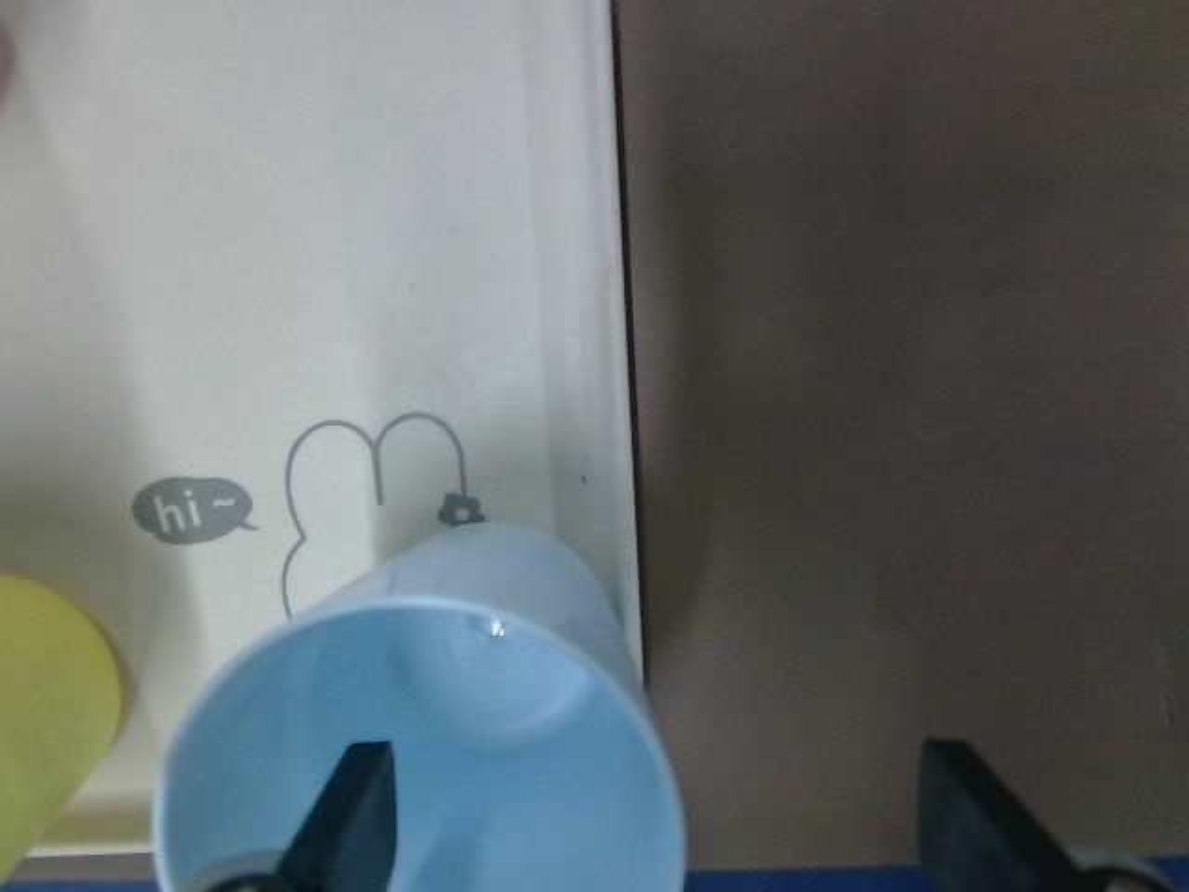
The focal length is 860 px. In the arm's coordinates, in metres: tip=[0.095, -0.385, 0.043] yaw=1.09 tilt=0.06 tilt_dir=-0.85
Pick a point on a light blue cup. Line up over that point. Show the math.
Light blue cup: at (476, 651)
Spot straight below the gripper: (665, 758)
Offset right in the image ~ -0.042 m
Offset up in the image ~ 0.004 m
Image right, in the arm's axes = (cos(yaw), sin(yaw)) = (cos(1.09), sin(1.09)) = (0.462, 0.887)
Image up, in the arm's axes = (-sin(yaw), cos(yaw)) = (-0.887, 0.462)
Move = offset right * image right + offset up * image up = -0.042 * (0.462, 0.887) + 0.004 * (-0.887, 0.462) = (-0.023, -0.035) m
Target = tip + move = (0.095, -0.385) + (-0.023, -0.035) = (0.072, -0.420) m
Length of the move = sqrt((-0.023)**2 + (-0.035)**2) = 0.042 m
Already lined up (within 0.02 m)? 0.042 >= 0.02, so no
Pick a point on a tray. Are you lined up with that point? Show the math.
Tray: at (311, 261)
Spot straight below the gripper: (665, 758)
Offset right in the image ~ -0.076 m
Offset up in the image ~ 0.094 m
Image right, in the arm's axes = (cos(yaw), sin(yaw)) = (cos(1.09), sin(1.09)) = (0.462, 0.887)
Image up, in the arm's axes = (-sin(yaw), cos(yaw)) = (-0.887, 0.462)
Move = offset right * image right + offset up * image up = -0.076 * (0.462, 0.887) + 0.094 * (-0.887, 0.462) = (-0.118, -0.024) m
Target = tip + move = (0.095, -0.385) + (-0.118, -0.024) = (-0.023, -0.409) m
Length of the move = sqrt((-0.118)**2 + (-0.024)**2) = 0.120 m
Lined up (within 0.02 m)? 0.120 >= 0.02, so no
